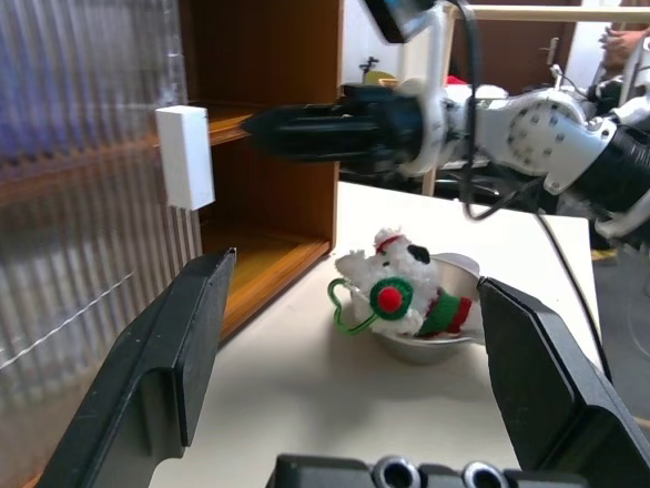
Operator: the depth at the surface at <3, 161>? (in meters)
Robot: 0.194 metres
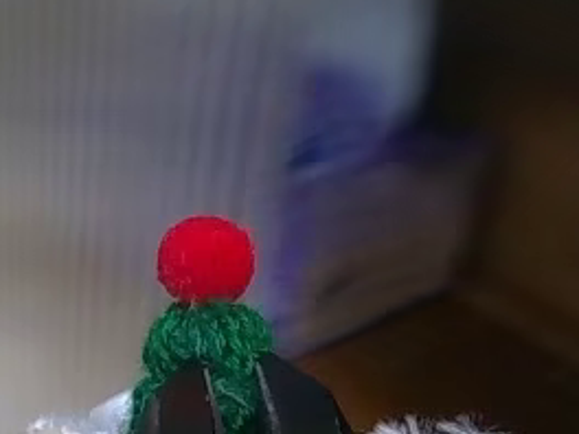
Operator: the depth at the surface at <178, 353>? (in meters)
Robot: 0.105 metres
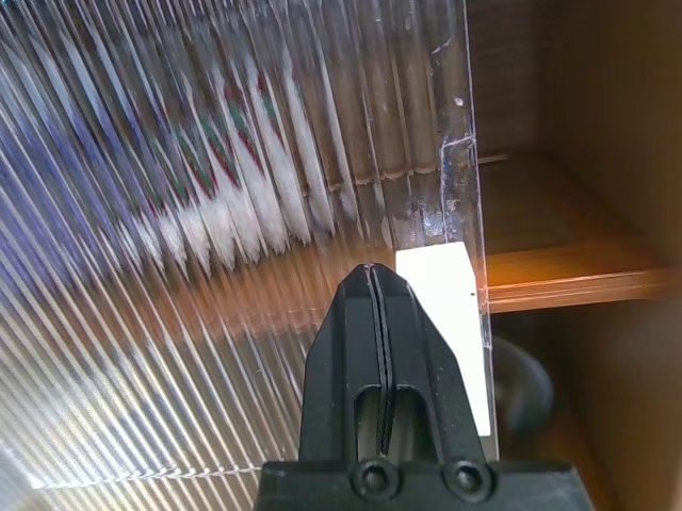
Operator: the depth at the surface at <383, 341>? (in meters)
Robot: 0.078 metres
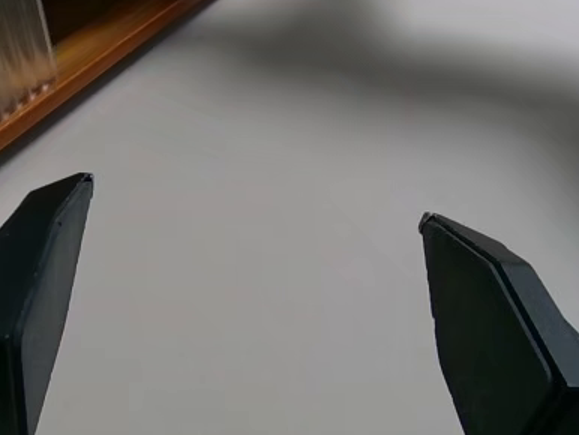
Operator: the depth at the surface at <291, 138>? (in meters)
Robot: 0.278 metres
